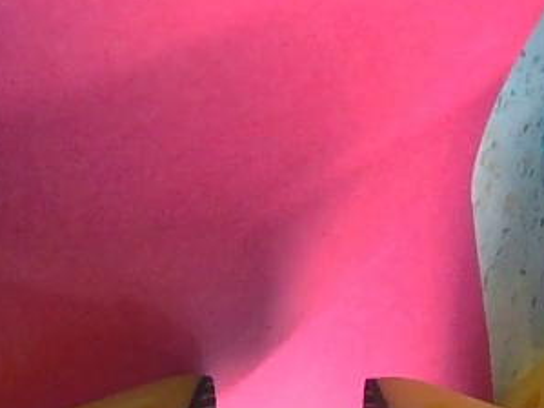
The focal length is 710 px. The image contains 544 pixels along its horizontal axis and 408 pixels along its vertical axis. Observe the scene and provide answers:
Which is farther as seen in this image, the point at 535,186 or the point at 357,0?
the point at 535,186

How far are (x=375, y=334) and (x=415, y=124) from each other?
0.035m

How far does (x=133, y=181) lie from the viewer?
7.6 cm

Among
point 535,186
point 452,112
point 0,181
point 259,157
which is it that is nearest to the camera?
point 0,181

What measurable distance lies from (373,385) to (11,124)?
0.168ft

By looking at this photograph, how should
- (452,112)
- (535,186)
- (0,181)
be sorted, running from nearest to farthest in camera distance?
(0,181), (452,112), (535,186)

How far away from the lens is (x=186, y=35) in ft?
0.243

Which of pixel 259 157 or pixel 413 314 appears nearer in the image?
pixel 259 157

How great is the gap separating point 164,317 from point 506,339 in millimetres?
90

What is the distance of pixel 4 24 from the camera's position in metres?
0.062

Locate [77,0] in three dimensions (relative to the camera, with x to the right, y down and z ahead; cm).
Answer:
(-1.8, -1.9, 6.5)

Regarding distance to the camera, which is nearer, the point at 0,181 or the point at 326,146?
the point at 0,181

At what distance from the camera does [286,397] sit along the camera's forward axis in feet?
0.350

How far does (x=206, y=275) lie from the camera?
87mm

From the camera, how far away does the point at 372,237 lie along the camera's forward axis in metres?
0.107

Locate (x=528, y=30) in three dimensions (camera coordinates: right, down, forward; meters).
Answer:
(0.044, -0.030, 0.119)

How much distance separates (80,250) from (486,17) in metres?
0.072

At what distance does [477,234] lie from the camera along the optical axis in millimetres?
129

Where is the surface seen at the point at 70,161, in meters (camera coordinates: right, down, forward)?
(-0.020, -0.004, 0.070)

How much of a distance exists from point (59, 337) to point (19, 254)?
11mm

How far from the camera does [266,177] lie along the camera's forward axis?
0.290 feet

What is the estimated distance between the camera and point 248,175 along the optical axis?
3.40 inches
